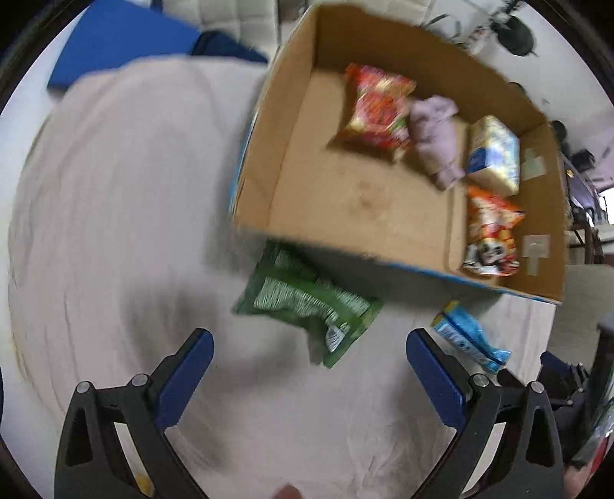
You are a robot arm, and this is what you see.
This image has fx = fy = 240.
Between the spot at 243,402 and the spot at 445,408, the nearer to the camera turns out to be the spot at 445,408.
Seen from the camera, the spot at 499,211 lies further off than the spot at 171,367 by about 13.9 centimetres.
From the lens, the spot at 209,271 is about 22.0 centimetres away.
Looking through the camera, the spot at 342,413 is about 22.3 centimetres away.
The camera depth at the spot at 352,316 is 20.1 centimetres.
